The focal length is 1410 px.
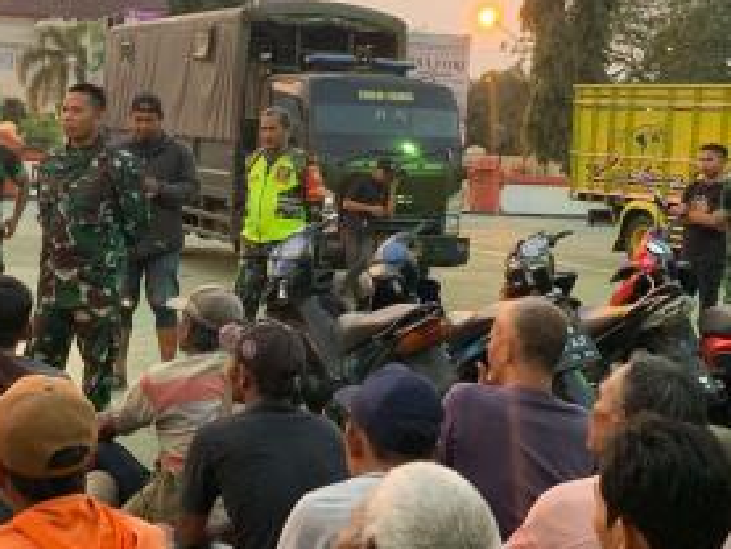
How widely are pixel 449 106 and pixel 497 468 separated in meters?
10.9

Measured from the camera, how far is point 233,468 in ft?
11.8

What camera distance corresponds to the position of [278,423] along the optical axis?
3.63 meters

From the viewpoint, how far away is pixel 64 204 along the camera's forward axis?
6.93 m

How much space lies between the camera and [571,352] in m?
5.72

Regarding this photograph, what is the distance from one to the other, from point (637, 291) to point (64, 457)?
4.94 meters

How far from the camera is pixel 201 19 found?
15379mm

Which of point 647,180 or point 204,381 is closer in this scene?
point 204,381

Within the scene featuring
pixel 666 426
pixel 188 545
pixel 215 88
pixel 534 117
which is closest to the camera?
pixel 666 426

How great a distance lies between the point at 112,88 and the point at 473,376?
13.3 metres

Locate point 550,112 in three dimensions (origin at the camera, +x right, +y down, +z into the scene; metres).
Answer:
(5.75, -5.07, 43.98)

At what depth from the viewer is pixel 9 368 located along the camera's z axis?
13.5 feet

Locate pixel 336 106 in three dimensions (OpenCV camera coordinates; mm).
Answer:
(-280, -1617, 13509)

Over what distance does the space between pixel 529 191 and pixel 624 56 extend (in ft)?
74.1

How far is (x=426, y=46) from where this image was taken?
114 feet

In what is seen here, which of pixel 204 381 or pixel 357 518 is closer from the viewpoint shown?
pixel 357 518

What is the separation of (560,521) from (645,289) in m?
4.26

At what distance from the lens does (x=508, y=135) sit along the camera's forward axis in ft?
201

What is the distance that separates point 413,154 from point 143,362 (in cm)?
535

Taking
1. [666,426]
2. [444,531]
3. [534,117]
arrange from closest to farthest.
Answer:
1. [444,531]
2. [666,426]
3. [534,117]

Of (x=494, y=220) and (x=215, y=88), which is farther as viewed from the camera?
(x=494, y=220)

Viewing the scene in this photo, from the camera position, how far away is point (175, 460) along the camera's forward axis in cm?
440

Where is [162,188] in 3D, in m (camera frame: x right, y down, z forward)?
(-1.18, -0.50, 8.09)
